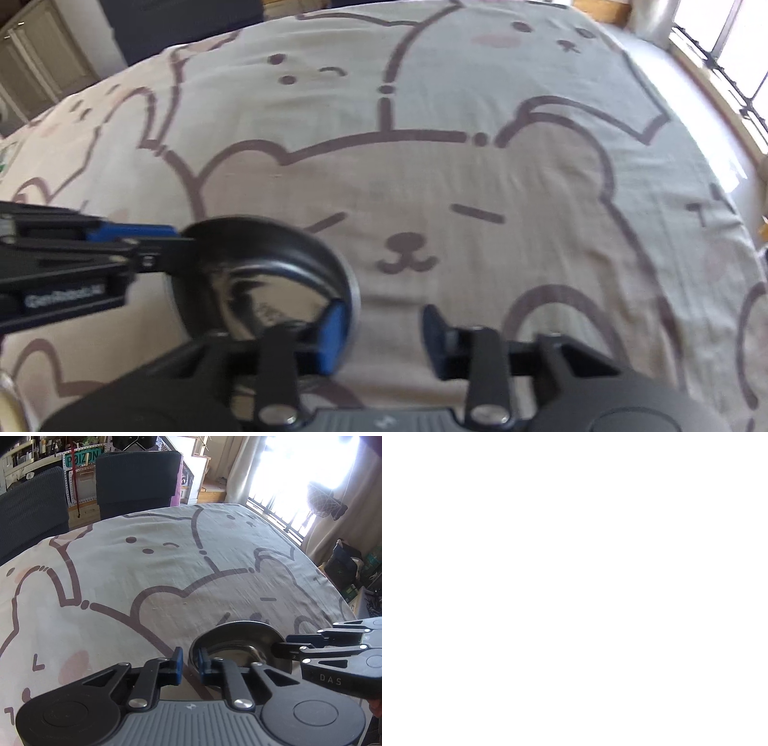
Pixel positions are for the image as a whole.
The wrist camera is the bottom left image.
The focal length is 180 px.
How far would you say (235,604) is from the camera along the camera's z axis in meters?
0.261

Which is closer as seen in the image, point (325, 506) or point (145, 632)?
point (145, 632)

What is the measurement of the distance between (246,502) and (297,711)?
291.2 cm

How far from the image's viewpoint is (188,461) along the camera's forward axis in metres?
1.504

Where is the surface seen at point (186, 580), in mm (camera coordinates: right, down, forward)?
(-6, -44, 267)

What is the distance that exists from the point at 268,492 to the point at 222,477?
2.563 ft

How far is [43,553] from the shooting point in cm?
23.9

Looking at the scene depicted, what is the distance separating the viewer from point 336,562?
1258mm

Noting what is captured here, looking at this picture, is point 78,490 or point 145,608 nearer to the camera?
point 145,608

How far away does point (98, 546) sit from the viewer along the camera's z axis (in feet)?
0.891

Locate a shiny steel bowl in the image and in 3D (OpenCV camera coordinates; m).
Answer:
(241, 639), at (0.059, 0.034, 0.199)

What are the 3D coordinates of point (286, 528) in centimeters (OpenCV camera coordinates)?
(134.6, -114.3, 204.9)

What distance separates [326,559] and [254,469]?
5.317ft

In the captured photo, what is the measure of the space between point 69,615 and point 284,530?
264.6 cm

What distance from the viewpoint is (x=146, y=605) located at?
0.230m

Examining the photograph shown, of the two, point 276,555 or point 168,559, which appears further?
point 276,555

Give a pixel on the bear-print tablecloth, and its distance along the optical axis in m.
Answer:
(167, 569), 0.271 m

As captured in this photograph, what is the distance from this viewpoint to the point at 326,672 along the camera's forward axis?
0.102 meters

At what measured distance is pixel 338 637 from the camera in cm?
14.4
